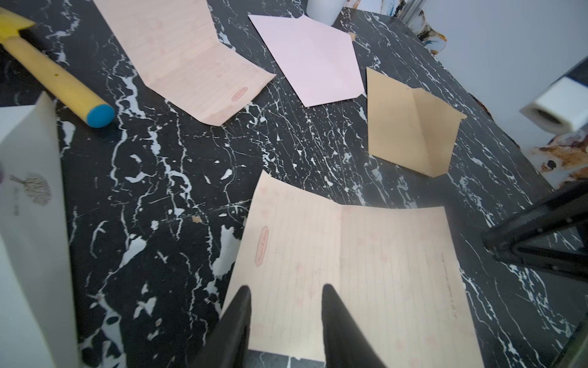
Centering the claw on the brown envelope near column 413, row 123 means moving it 22.6 cm to the right and 0.6 cm up.
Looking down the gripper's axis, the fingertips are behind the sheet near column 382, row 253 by 9.1 cm.
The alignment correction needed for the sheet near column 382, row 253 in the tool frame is 9.6 cm to the right and 6.8 cm down.
